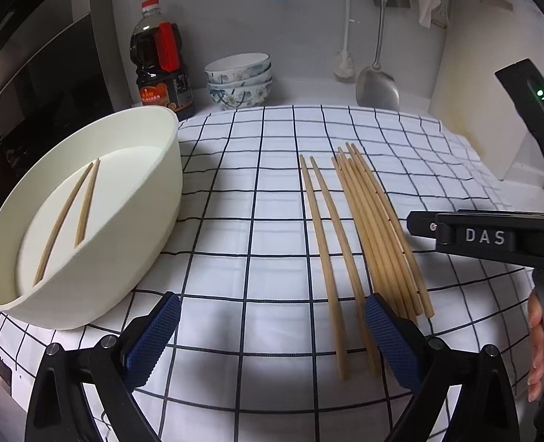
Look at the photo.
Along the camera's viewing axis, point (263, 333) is 0.14 m out.
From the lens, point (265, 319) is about 0.15 m away.
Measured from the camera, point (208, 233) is 0.20 m away.
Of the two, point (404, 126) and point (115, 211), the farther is point (404, 126).
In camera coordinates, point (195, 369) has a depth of 0.12 m.
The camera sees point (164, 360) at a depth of 0.12 m.
